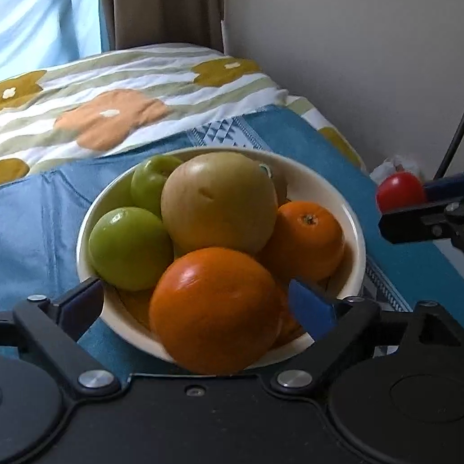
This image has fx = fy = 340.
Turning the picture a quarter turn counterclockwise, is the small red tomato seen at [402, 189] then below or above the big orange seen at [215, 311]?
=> above
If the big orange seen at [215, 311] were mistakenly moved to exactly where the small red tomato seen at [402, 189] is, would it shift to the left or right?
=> right
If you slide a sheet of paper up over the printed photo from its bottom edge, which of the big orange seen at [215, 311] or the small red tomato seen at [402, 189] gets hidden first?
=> the big orange
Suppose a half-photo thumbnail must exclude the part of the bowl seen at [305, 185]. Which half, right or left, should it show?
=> left
